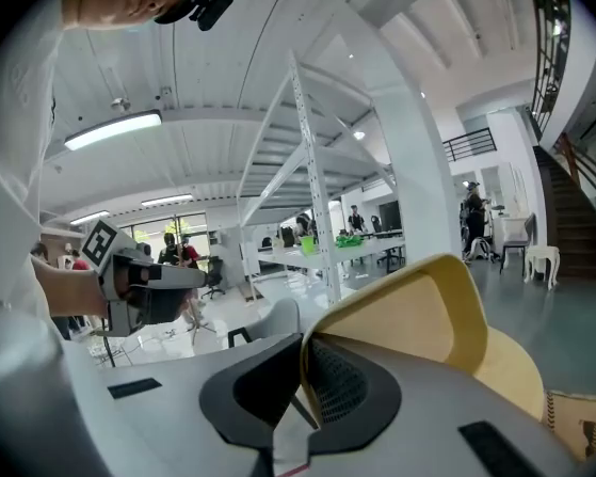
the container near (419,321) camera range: 0.12 meters
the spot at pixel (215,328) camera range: 2.07 meters
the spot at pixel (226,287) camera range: 4.23 meters
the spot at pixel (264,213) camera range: 1.66 meters
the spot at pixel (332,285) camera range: 0.52 meters
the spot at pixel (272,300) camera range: 1.31 meters
